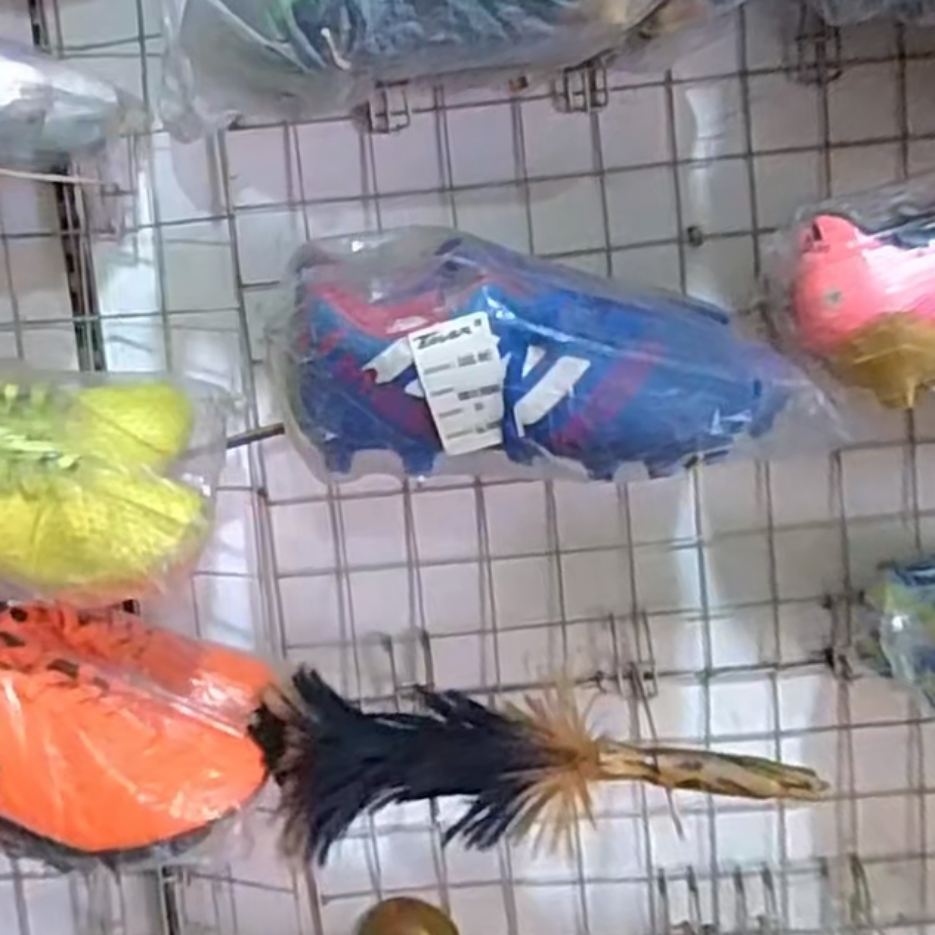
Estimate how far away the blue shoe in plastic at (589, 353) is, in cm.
52.5
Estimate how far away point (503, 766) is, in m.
0.52
